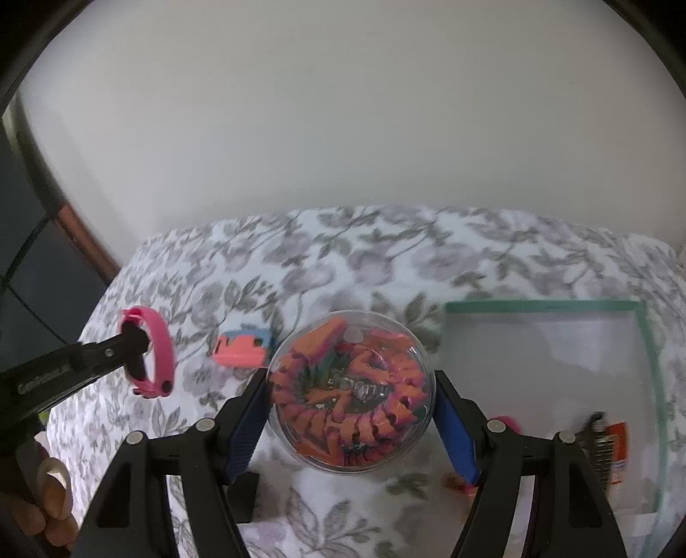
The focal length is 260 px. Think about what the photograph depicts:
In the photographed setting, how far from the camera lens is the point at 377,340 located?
107mm

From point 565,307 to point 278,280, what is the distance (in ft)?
1.055

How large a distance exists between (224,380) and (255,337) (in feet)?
0.202

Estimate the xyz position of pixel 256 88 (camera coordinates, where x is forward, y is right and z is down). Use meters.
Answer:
(0.281, -0.137, -0.320)

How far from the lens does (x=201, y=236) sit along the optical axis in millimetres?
477

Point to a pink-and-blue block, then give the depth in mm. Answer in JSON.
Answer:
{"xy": [242, 350], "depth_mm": 248}

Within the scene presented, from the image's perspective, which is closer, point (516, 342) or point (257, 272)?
point (516, 342)

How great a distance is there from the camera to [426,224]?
1.042 feet

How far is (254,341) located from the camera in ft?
0.831

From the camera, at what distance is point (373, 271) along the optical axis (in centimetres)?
29.3

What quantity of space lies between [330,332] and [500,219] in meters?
0.304

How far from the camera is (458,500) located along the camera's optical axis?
0.137m

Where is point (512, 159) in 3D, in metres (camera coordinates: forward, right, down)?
(0.260, 0.216, -0.187)

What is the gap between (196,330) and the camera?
31.1 cm

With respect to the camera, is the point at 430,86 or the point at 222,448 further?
the point at 430,86

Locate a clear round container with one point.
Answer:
(350,394)

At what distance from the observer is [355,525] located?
146 mm

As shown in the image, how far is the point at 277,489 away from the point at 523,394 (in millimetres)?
217

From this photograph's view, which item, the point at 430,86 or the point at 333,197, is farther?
the point at 333,197
